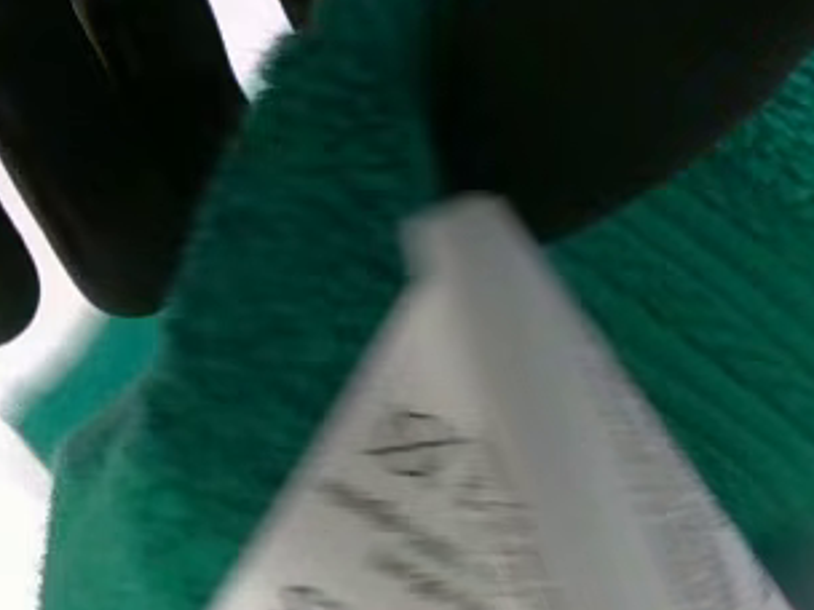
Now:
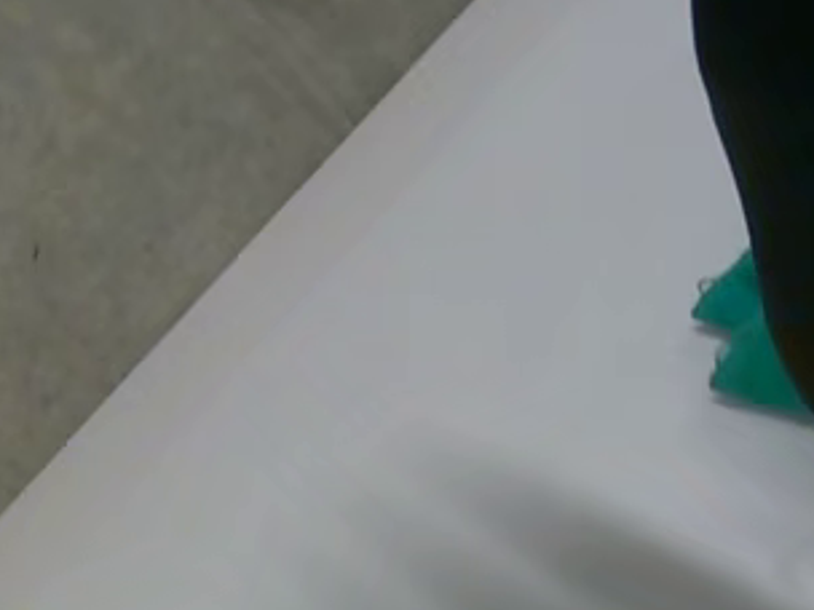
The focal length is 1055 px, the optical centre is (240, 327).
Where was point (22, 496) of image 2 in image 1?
out of view
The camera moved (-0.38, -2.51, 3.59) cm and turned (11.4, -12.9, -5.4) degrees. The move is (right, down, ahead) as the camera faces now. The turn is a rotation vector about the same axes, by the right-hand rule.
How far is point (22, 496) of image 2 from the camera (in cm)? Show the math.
In image 1: out of view, so can't triangulate
Depth by eye ≈ 69.4 cm
